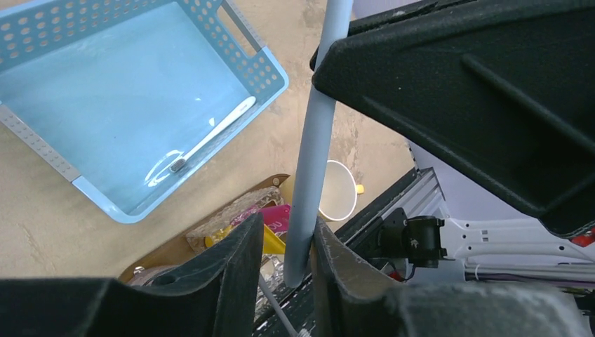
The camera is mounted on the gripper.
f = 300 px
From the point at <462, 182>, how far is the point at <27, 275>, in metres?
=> 0.832 metres
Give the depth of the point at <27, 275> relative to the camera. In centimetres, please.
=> 29.7 centimetres
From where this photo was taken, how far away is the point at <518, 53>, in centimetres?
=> 7.4 centimetres
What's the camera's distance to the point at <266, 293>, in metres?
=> 0.322 metres
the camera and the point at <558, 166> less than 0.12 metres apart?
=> yep
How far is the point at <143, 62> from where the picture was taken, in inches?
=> 15.9 inches
